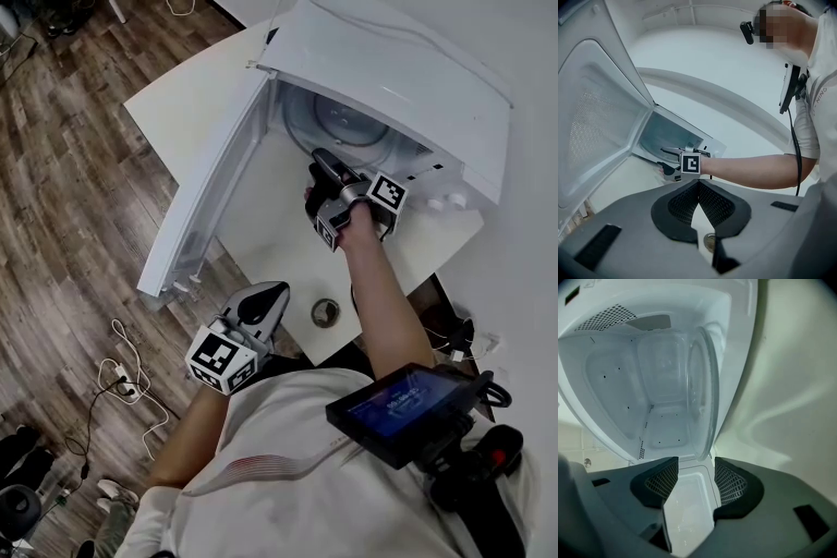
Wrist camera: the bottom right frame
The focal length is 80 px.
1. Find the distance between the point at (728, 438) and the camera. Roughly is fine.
Close to 6 inches.
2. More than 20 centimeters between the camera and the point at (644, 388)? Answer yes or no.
Yes.
